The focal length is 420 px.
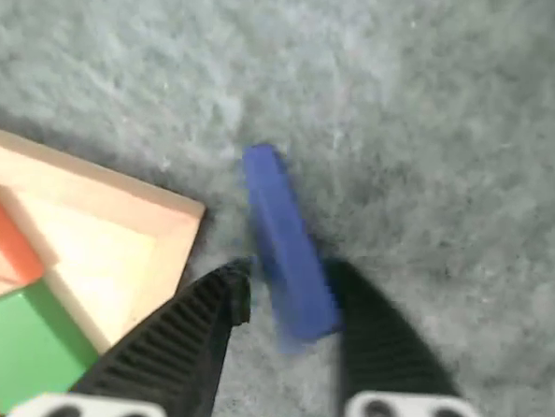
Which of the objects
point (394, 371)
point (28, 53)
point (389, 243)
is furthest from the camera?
point (389, 243)

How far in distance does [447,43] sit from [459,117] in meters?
0.020

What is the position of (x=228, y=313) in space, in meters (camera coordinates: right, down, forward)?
(-0.013, 0.028, 0.113)

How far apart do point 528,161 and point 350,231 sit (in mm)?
53

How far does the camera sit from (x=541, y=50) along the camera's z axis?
0.108 metres

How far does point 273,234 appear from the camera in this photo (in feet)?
0.361

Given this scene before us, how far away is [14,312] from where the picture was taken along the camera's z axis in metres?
0.123

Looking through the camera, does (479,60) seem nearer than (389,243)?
Yes

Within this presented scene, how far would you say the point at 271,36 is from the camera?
106mm

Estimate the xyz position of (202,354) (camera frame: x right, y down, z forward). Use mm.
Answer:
(-16, 31, 90)

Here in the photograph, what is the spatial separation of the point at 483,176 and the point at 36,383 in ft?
0.490

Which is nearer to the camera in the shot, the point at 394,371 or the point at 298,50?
the point at 394,371

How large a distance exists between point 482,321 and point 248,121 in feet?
0.332

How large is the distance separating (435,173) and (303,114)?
42 millimetres

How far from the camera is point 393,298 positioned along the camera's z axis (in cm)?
13.9

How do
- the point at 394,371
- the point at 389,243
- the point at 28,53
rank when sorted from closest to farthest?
the point at 394,371
the point at 28,53
the point at 389,243

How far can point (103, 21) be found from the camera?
105 mm

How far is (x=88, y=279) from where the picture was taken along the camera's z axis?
13.0 cm

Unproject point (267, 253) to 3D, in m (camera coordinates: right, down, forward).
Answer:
(-0.003, 0.013, 0.120)

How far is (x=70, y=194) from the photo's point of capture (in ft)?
0.360

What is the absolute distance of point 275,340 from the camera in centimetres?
14.4

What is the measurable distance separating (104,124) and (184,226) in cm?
3.5
